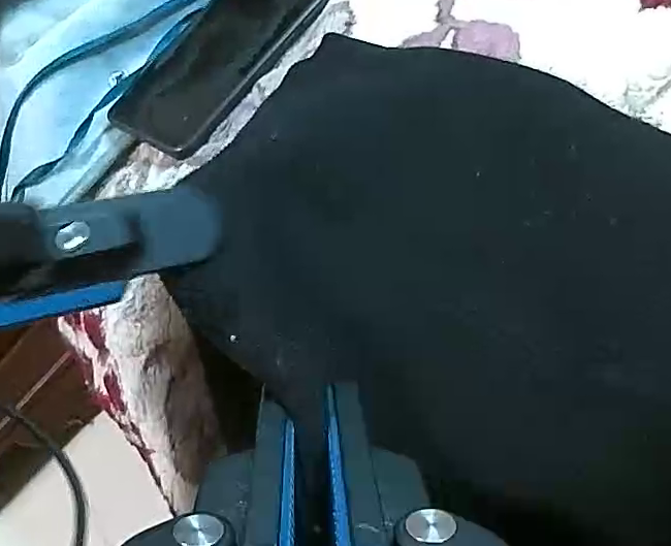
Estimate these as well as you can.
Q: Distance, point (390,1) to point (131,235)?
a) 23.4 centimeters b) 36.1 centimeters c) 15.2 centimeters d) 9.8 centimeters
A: a)
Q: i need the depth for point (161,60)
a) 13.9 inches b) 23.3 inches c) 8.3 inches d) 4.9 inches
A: a)
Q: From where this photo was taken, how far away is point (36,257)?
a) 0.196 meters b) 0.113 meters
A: b)
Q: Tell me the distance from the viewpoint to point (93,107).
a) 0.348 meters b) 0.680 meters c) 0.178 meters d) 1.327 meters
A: a)
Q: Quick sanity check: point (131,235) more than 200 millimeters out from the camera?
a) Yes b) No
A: b)
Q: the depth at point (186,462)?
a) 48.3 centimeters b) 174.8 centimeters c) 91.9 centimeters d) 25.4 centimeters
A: d)
